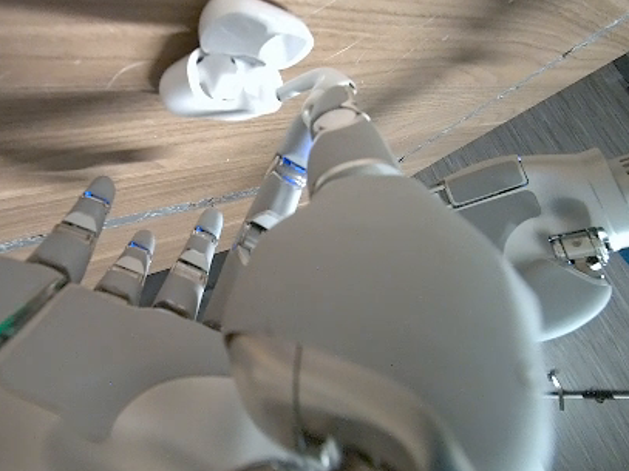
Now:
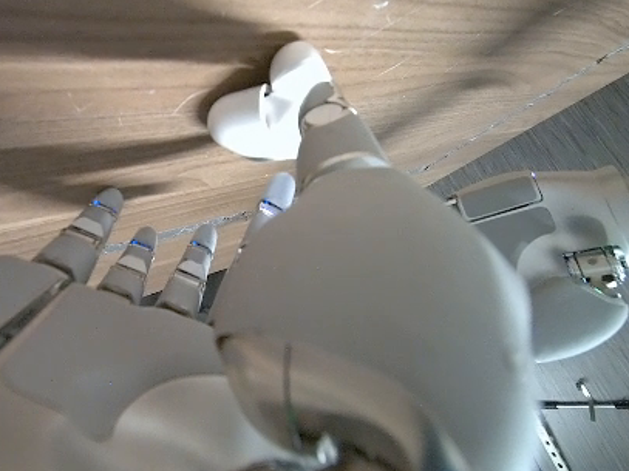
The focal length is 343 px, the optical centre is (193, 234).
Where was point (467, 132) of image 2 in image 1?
[438, 123]
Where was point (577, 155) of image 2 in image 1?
[556, 152]
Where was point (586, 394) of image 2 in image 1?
[556, 385]
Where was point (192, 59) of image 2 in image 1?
[116, 28]
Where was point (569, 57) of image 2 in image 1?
[533, 49]
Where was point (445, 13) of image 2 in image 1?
out of view
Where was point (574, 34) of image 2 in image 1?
[533, 24]
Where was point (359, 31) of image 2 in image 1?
[299, 8]
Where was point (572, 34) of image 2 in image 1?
[532, 24]
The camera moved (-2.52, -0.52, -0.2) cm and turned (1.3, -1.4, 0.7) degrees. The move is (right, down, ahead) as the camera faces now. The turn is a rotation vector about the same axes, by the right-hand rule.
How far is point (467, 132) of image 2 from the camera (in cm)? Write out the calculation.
In image 1: (438, 123)
Lens distortion: small, but non-square pixels can throw off triangulation
Depth ~ 41.6 cm
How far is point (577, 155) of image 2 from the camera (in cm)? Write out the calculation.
In image 1: (556, 152)
Lens distortion: small
With the camera's turn undone = (556, 152) rotated by (-1.3, 1.4, -0.7) degrees = (571, 154)
Shift in x = 571 - 577 = -6 px, too small to triangulate
Depth ~ 132.0 cm
